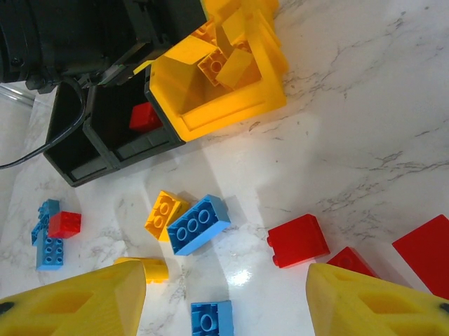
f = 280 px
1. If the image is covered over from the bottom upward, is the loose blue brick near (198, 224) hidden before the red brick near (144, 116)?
yes
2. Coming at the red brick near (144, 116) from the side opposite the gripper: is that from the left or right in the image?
left
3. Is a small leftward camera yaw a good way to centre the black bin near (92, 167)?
yes
